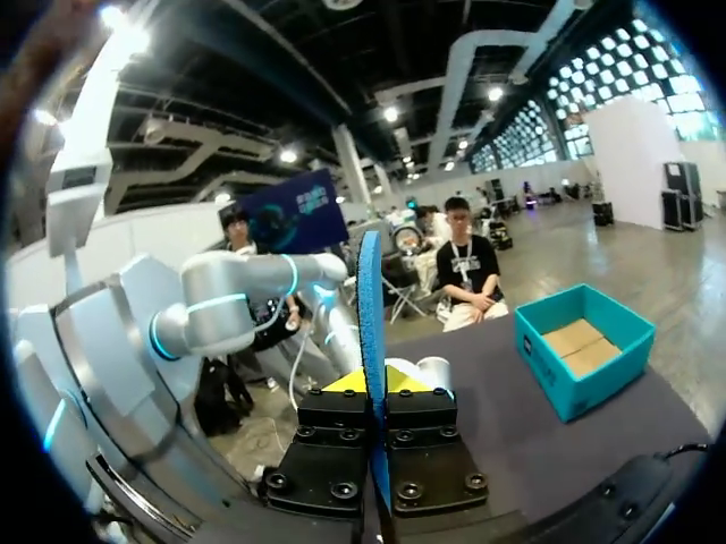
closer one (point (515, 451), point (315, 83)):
Point (515, 451).
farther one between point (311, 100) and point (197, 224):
Point (311, 100).
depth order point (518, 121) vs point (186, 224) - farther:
Point (518, 121).
